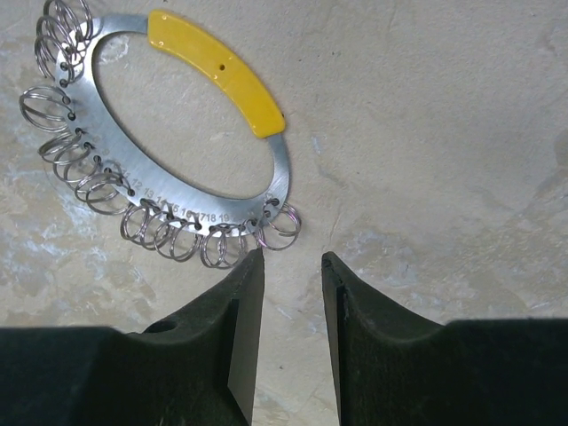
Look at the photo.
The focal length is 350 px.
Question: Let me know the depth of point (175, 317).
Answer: It's roughly 7.6 centimeters from the lens.

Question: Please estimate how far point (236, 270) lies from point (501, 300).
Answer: They're about 16.6 centimeters apart.

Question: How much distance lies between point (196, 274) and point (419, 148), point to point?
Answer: Straight line: 14.1 centimeters.

